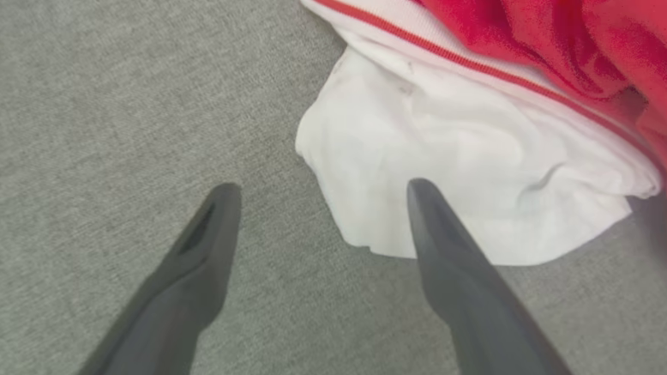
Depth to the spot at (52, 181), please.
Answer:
15.1 centimeters
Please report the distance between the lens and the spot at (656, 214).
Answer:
15.4 centimeters
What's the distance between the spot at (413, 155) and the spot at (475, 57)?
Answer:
4.0 centimeters
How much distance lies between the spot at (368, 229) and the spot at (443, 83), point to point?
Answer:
5.6 centimeters
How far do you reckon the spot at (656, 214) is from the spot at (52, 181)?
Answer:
22.3 centimeters
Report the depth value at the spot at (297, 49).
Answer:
16.0 centimeters
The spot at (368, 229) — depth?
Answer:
14.5 centimeters
